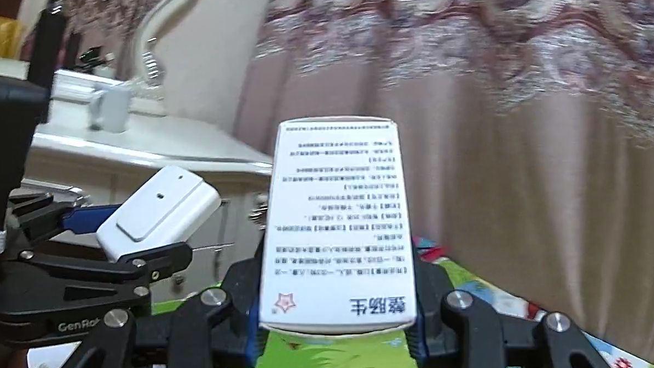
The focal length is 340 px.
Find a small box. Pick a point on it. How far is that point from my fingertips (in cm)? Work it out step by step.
Where the fingertips would meet: at (340, 240), depth ≈ 12.9 cm
Small box: at (338, 253), depth ≈ 8.4 cm
Forward = object depth - fingertip depth = 8.4 - 12.9 = -4.5 cm
Right of the fingertips ≈ -0.1 cm
Down from the fingertips ≈ -0.9 cm
Straight-line distance = sqrt(forward^2 + right^2 + down^2) = sqrt((-4.5)^2 + (-0.1)^2 + (-0.9)^2) = 4.6 cm
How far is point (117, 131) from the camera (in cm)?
54.4
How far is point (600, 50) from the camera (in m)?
0.479
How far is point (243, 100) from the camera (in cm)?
107.3
